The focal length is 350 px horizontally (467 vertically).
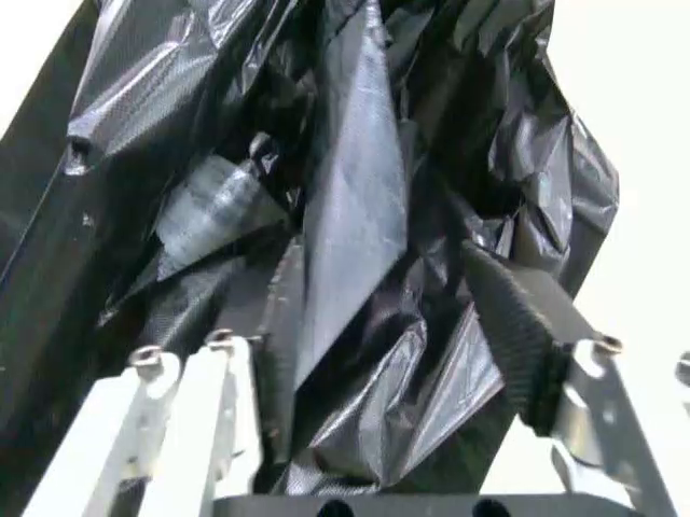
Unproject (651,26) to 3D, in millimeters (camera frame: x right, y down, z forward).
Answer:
(250, -141, 280)

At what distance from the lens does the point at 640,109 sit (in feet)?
0.902

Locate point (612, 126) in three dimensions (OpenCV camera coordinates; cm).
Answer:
(21.6, -7.9, 27.5)

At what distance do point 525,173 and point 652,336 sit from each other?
5.91 inches

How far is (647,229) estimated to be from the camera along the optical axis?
26.8 centimetres

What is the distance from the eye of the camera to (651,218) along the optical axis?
0.268m

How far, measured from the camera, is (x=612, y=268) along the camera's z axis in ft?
0.875

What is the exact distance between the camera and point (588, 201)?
0.225 meters

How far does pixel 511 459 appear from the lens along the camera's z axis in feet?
0.842

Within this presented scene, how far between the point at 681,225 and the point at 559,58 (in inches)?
5.28

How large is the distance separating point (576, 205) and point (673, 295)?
0.379ft

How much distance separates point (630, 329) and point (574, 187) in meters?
0.107

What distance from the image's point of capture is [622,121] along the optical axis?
0.275m

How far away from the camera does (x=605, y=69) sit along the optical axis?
27.9cm

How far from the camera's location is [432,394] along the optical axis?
0.693ft

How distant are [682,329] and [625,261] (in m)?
0.054

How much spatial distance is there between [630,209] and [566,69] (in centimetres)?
9.7

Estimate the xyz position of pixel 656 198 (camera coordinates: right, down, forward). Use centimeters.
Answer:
(24.4, -3.6, 26.9)
